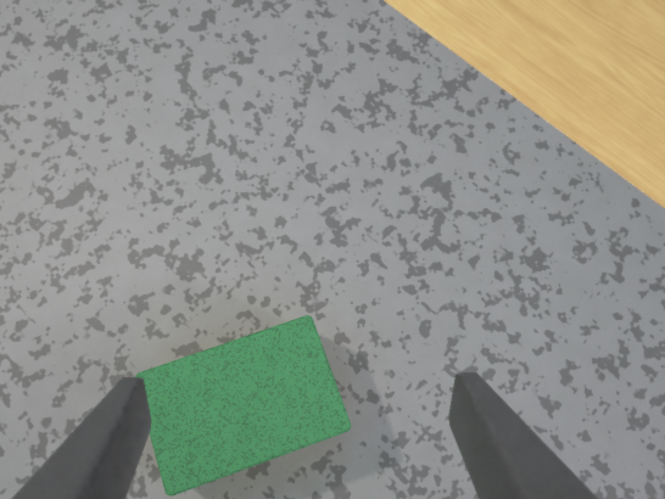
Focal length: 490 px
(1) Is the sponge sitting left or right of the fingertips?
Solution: For the sponge, it's left.
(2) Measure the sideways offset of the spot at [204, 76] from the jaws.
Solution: Approximately 6.0 cm to the left.
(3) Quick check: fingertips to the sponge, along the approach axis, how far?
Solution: About 8.7 cm along the axis.
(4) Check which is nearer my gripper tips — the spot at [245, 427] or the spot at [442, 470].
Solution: That's the spot at [245, 427].
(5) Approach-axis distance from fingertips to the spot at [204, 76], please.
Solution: Approximately 25.5 cm.
